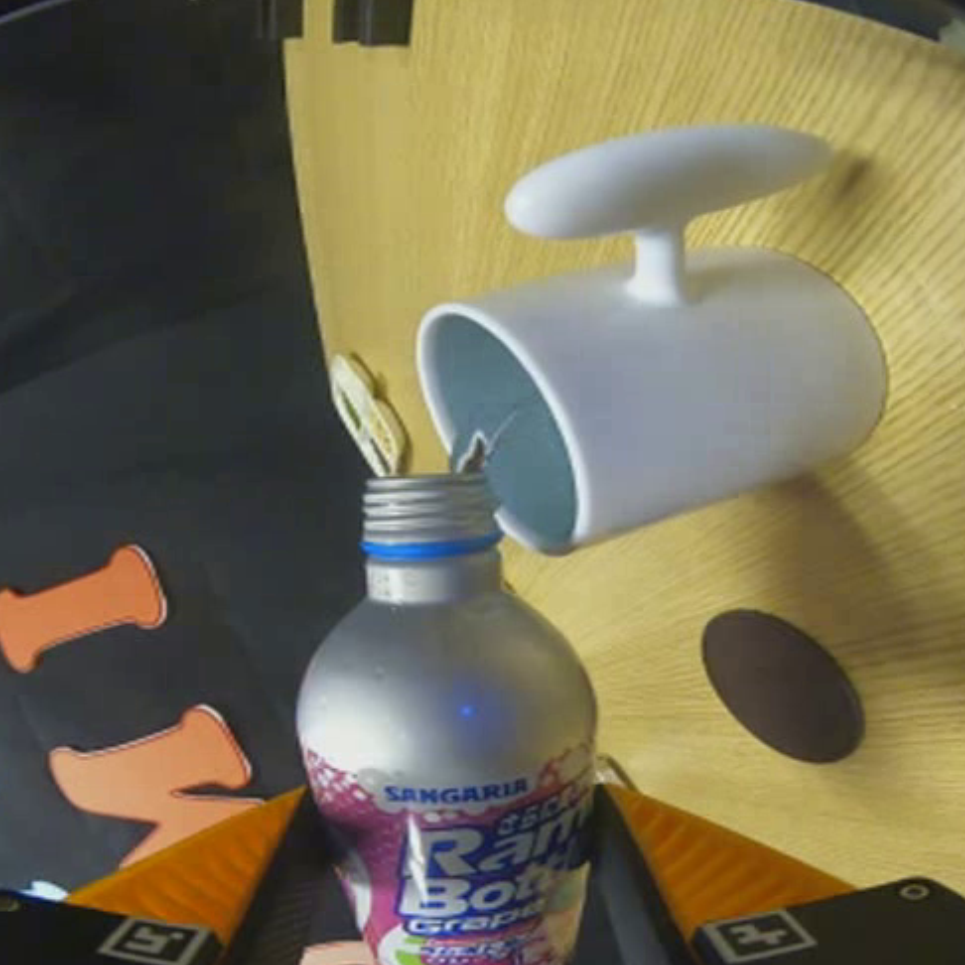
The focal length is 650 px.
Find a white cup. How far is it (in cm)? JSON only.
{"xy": [664, 380], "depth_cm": 10.5}
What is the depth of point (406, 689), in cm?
10.6
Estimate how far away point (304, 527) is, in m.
0.822
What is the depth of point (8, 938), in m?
0.064
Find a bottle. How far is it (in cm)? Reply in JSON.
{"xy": [443, 697], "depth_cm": 10.5}
